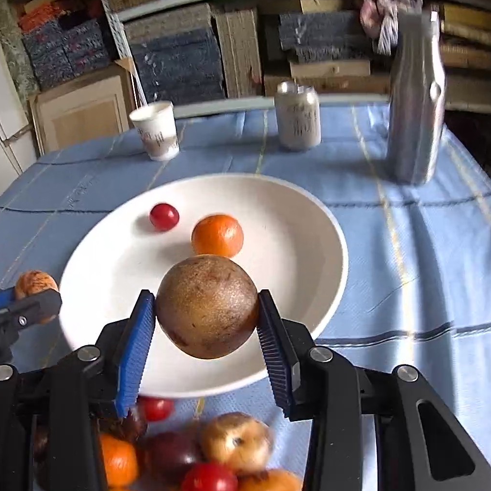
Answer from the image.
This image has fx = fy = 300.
width of the brown fruit located at (205, 299)?
(A) 2 cm
(B) 4 cm
(C) 12 cm
(D) 7 cm
(B) 4 cm
Which one is closer to the lens, the brown fruit located at (205, 299) or the can located at (297, 105), in this image?
(A) the can
(B) the brown fruit
(B) the brown fruit
